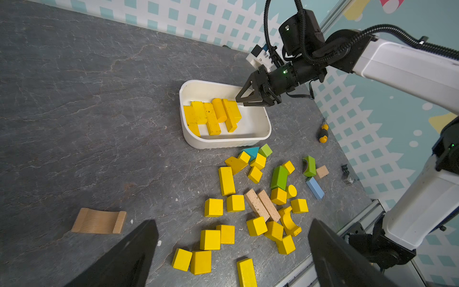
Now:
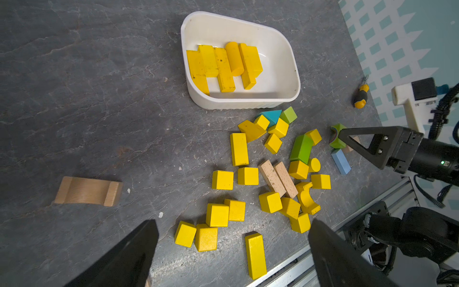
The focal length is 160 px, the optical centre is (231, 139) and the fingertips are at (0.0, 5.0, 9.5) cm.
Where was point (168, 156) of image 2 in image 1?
[167, 189]
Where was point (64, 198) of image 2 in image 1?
[79, 227]
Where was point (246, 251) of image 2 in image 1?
[239, 276]
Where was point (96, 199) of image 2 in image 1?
[104, 229]
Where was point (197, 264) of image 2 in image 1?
out of view
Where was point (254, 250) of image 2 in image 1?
[245, 274]
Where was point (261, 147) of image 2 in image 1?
[245, 179]
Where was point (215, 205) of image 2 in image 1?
[208, 230]
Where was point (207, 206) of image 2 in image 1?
[200, 232]
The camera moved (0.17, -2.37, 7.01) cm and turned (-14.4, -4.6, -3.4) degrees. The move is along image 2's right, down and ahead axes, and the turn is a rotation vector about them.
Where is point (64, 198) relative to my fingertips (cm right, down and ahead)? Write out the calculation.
In image 1: (79, 227)
Lens distortion: small
With the camera's turn undone = (79, 227) rotated by (14.4, 4.6, 3.4) degrees = (110, 169)
Disparity in x = 110 - 64 = 46 px
Pixels from centre = 110 - 231 = -121 px
Depth = (focal length · move right - pixels from centre · move ahead) / disparity = (160 · 0.17 - (-121) · 7.01) / 46 = (27.2 - (-848.21)) / 46 = 875.41 / 46 = 19.0 cm
Right of the camera ≈ -19.9 cm
Down from the camera ≈ 6.6 cm
From the fingertips = (right, down, depth) - fingertips = (-19.9, 6.6, 19.0) - (0.0, 5.0, 9.5) = (-19.9, 1.6, 9.5) cm
Between the fingers? no
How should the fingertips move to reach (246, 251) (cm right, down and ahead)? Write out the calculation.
In image 1: (239, 276)
Lens distortion: small
With the camera's turn undone = (239, 276) rotated by (14.4, 4.6, 3.4) degrees = (244, 219)
Disparity in y = 219 - 251 = -32 px
Pixels from centre = 219 - 139 = 80 px
Depth = (focal length · move down - pixels from centre · move ahead) / disparity = (160 · (-2.37) - 80 · 7.01) / (-32) = (-379.2 - 560.8) / (-32) = -940 / (-32) = 29.4 cm
Right of the camera ≈ 2.9 cm
Down from the camera ≈ 19.2 cm
From the fingertips = (right, down, depth) - fingertips = (2.9, 19.2, 29.4) - (0.0, 5.0, 9.5) = (2.9, 14.2, 19.9) cm
Between the fingers? no
